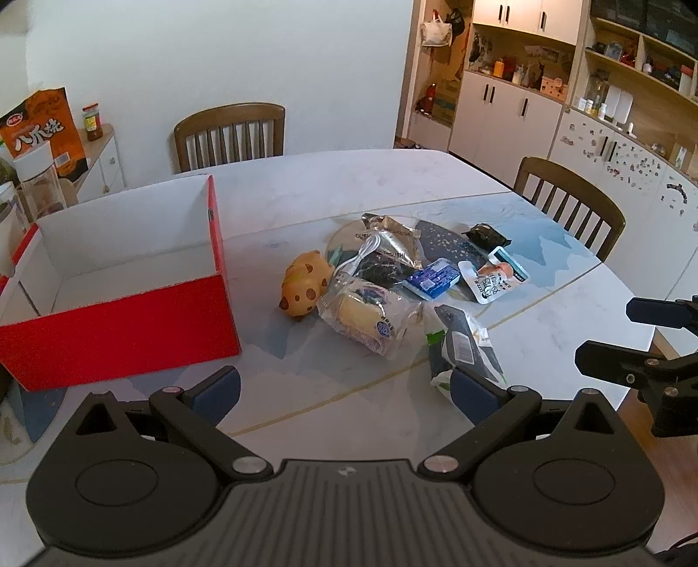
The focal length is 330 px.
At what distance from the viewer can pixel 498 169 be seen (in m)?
2.246

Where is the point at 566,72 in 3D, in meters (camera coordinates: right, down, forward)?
(1.639, -1.633, 1.607)

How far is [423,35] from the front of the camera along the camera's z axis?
233.4 cm

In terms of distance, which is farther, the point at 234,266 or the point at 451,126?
the point at 451,126

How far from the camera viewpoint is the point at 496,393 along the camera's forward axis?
9.9 cm

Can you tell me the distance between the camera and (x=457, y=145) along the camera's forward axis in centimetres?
255.5

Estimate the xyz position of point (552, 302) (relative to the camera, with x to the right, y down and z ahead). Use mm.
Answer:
(308, 17, 418)

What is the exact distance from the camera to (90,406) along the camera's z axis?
0.069m

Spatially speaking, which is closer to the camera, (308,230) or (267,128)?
(308,230)

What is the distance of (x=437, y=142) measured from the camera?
108.83 inches

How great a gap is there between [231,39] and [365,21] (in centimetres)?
56.7

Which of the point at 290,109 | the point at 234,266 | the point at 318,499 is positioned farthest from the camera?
the point at 290,109

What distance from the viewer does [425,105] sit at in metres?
2.729

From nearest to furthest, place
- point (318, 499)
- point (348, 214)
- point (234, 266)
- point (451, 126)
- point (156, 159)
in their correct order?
point (318, 499), point (234, 266), point (348, 214), point (156, 159), point (451, 126)

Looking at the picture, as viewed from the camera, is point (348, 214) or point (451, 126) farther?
point (451, 126)

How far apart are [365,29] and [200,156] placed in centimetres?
87.4

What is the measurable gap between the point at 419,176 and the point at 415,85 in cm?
276.2

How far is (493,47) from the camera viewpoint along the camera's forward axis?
2.053 meters

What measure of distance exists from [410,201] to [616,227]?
29.78 inches

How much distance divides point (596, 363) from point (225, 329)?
28.2 cm

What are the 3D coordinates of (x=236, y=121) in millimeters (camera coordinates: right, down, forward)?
(-418, -646, 1076)

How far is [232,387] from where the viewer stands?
0.405 ft

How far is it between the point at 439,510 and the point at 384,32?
1585 millimetres
